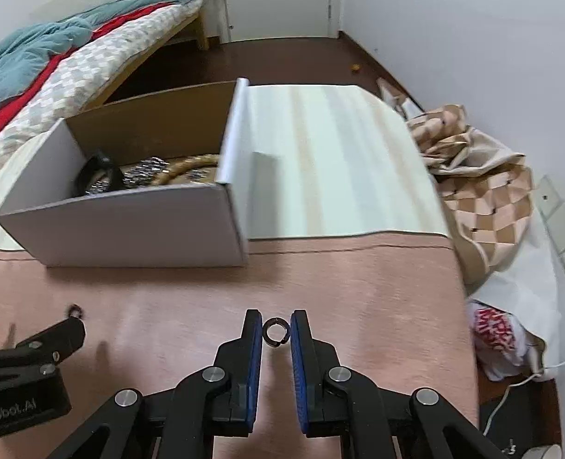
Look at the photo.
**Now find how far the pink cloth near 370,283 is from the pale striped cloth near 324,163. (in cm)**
11.2

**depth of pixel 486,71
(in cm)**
58.7

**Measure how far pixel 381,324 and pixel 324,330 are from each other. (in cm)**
3.3

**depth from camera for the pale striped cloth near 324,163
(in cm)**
23.3

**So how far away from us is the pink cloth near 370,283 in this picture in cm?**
16.7

